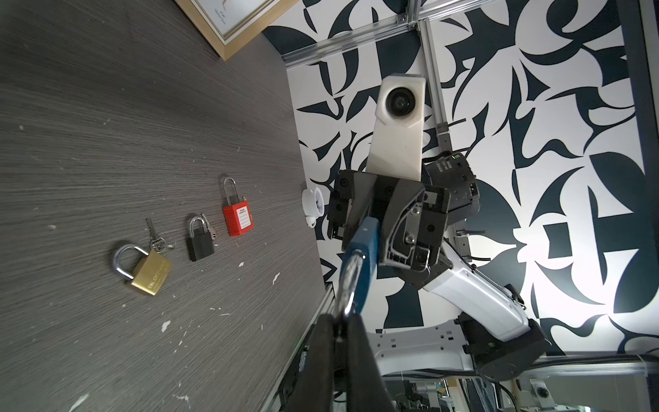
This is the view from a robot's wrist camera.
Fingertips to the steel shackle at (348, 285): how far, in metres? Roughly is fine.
approximately 0.02 metres
